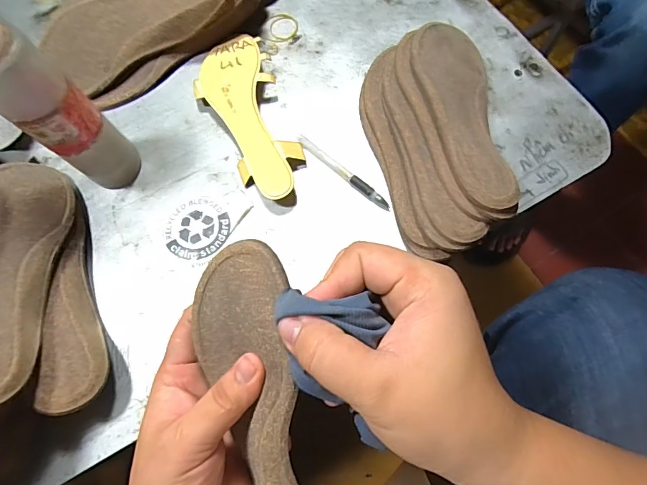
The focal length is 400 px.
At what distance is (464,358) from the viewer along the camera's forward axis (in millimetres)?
195

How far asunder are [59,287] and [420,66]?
0.43 m

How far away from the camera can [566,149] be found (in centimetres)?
43.1

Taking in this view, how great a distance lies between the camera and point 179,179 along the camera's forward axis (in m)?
0.46

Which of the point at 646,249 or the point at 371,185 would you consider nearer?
the point at 371,185

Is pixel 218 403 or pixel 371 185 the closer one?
pixel 218 403

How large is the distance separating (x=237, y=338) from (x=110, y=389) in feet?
0.69

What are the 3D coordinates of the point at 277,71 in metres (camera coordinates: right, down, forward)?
(-0.055, -0.210, 0.497)

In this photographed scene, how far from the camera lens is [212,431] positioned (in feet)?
0.78

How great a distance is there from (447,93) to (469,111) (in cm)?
3.0

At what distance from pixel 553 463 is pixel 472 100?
34.9cm

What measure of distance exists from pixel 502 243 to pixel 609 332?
1.870ft

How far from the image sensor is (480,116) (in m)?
0.42

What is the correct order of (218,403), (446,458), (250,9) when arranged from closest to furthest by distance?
(446,458)
(218,403)
(250,9)

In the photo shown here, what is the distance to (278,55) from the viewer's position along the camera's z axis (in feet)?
1.66

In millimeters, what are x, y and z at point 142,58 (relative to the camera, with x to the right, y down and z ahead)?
(-210, -215, 481)

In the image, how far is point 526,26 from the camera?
1.03m

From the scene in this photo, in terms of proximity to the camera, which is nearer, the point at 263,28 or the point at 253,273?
the point at 253,273

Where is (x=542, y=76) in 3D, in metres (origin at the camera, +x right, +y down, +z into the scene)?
(0.259, -0.195, 0.462)

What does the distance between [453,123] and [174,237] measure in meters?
0.31

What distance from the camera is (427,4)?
512mm

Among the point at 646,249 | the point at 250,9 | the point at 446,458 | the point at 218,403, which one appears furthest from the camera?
the point at 646,249

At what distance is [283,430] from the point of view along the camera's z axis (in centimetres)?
22.8
